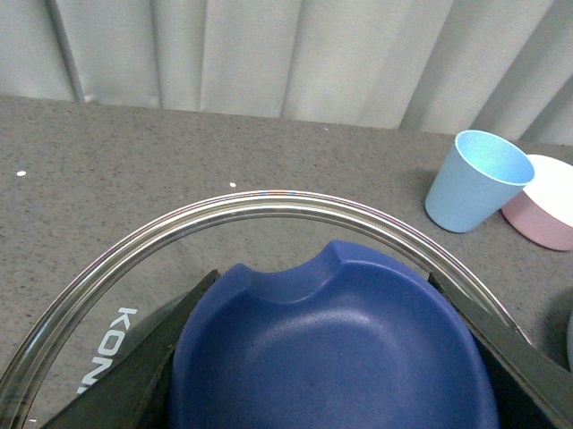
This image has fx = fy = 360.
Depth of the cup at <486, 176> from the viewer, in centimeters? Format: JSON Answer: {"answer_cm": 30.4}
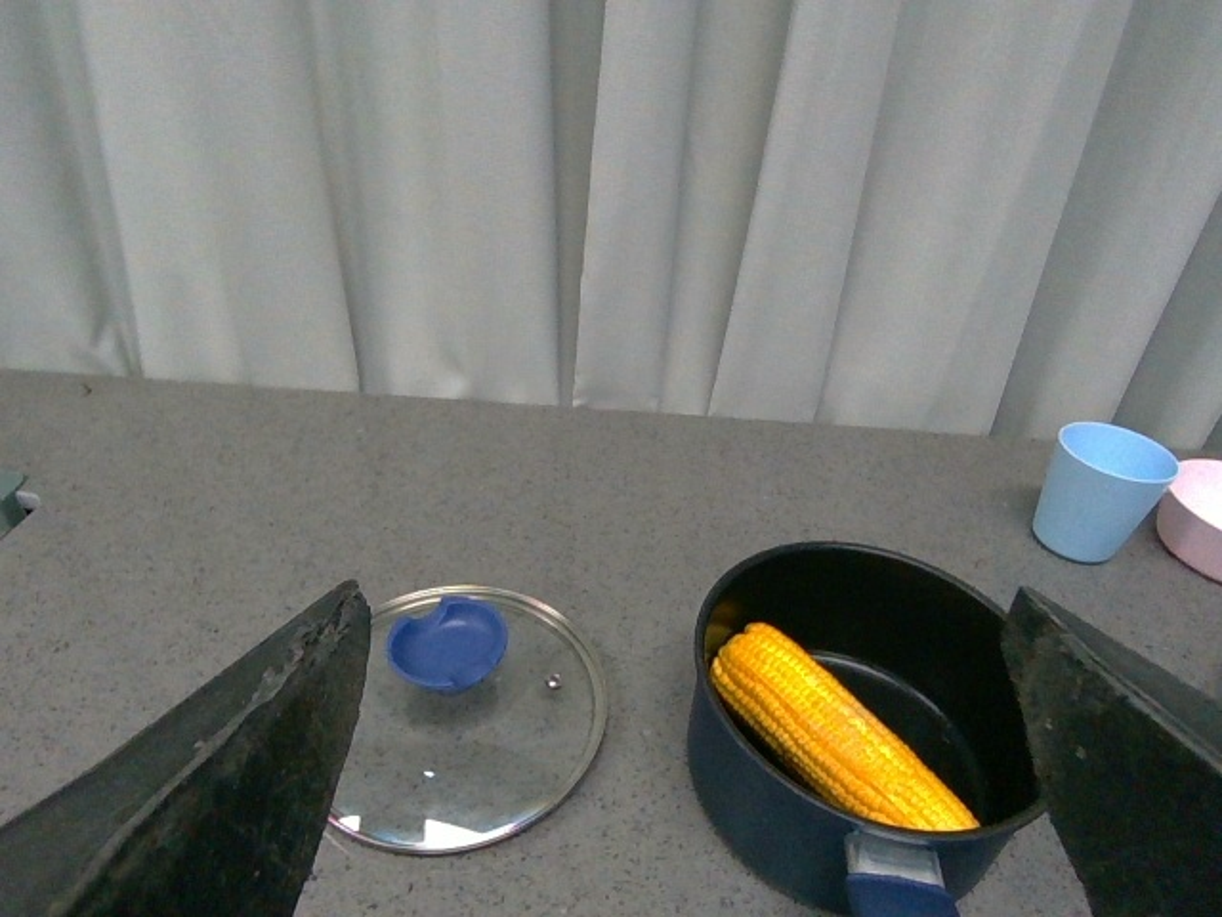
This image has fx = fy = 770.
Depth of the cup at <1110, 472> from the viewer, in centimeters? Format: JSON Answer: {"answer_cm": 51.6}
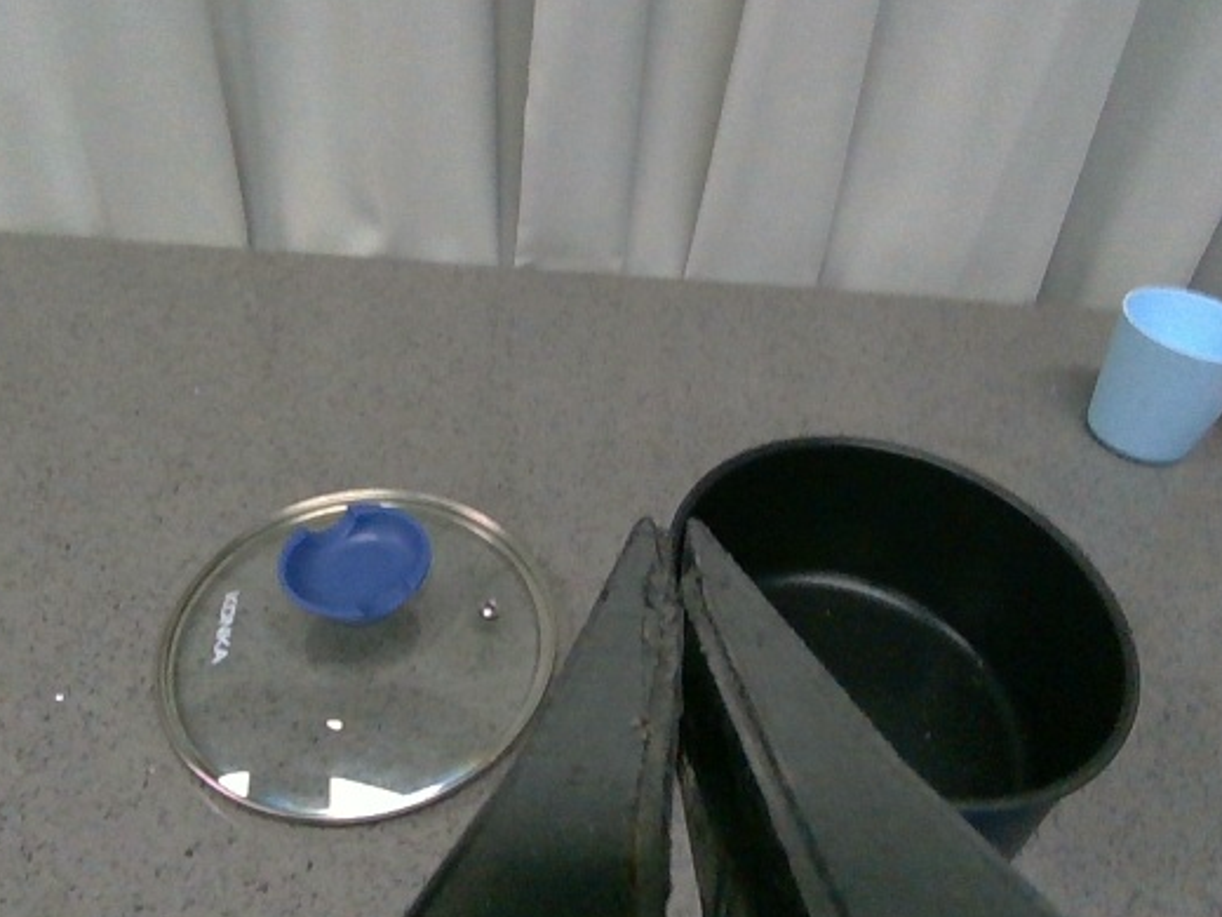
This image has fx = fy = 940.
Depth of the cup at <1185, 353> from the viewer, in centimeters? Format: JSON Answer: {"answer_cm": 50.4}
